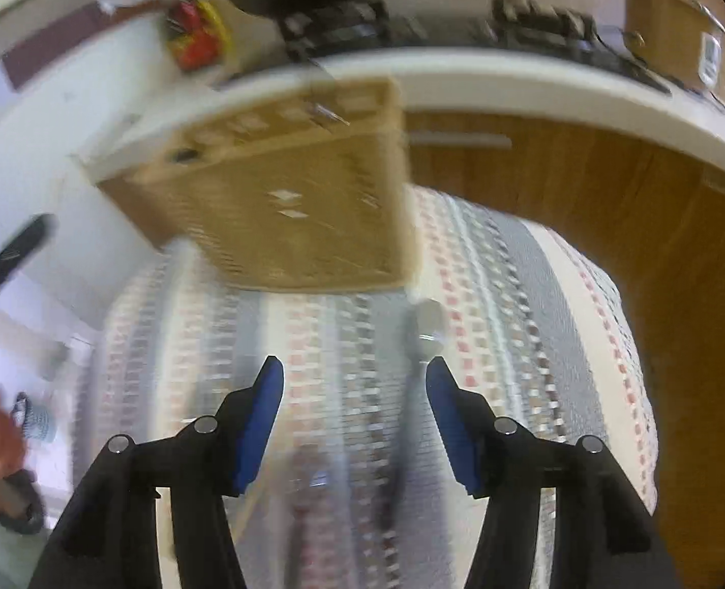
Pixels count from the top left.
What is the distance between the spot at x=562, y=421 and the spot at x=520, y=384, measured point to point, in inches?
My estimate is 1.5 in.

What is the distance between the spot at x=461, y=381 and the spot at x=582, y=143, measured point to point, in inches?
My estimate is 12.8 in.

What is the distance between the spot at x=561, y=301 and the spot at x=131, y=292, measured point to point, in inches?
My estimate is 17.2 in.

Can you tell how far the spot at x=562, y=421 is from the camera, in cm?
15.7 cm from the camera.

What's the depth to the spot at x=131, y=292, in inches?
11.9 in, roughly.

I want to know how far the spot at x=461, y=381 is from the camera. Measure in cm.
About 18.8 cm.

